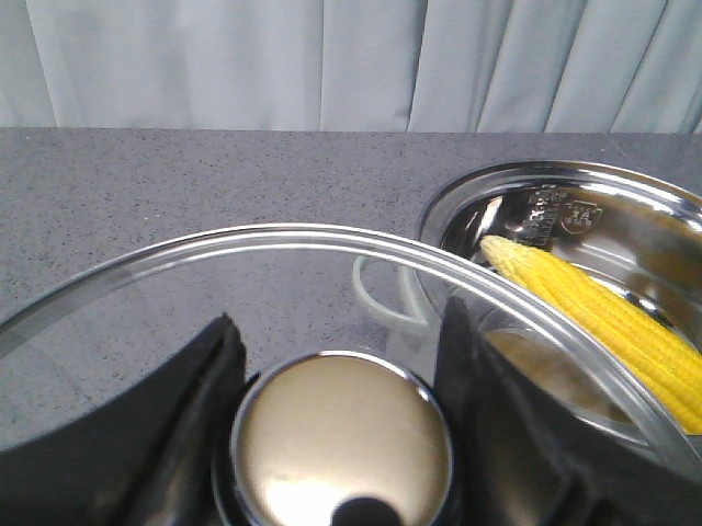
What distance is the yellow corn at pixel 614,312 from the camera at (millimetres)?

343 millimetres

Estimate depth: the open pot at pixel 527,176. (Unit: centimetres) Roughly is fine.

40 centimetres

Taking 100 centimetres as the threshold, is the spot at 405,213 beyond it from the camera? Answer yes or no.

no

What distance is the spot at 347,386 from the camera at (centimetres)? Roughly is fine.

10 centimetres

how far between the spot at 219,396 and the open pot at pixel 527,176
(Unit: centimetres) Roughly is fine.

35 centimetres

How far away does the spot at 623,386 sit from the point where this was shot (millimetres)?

165 millimetres

